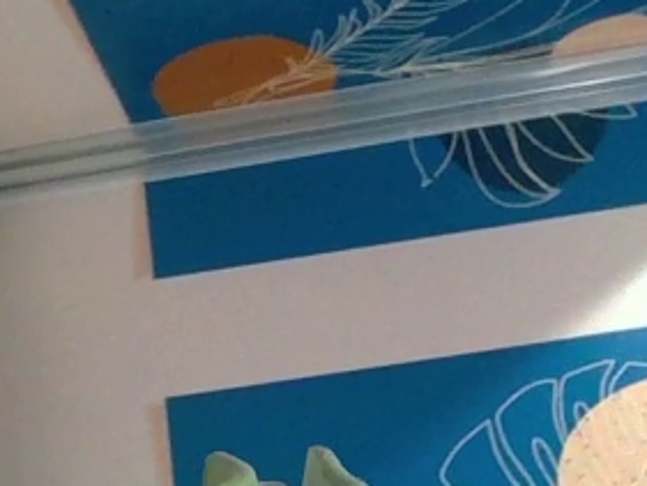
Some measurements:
Depth of the spot at (268, 24) from the viewer? Reply in plain English.

The depth is 73.2 centimetres.

Depth of the spot at (263, 457) from the viewer? Reply in plain English.

The depth is 75.6 centimetres.

Depth of the spot at (450, 226) from the viewer? Reply in plain English.

The depth is 82.8 centimetres.

